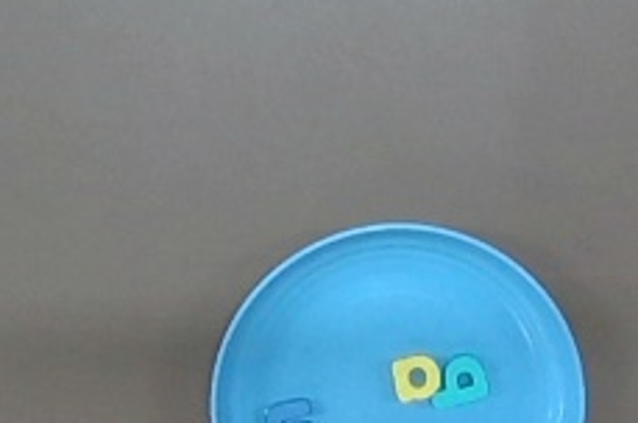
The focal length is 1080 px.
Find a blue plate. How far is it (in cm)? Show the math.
Pixel: (397, 396)
Edge pixels: (213, 404), (583, 404)
Apparent size = 583 − 213 = 370 px
Physical size ≈ 19.7 cm
Depth = focal length × physical size ÷ apparent size = 1080 × 19.7 ÷ 370 = 57.5 cm
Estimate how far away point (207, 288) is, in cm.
58.6
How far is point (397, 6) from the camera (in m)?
0.568
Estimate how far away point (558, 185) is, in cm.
58.4
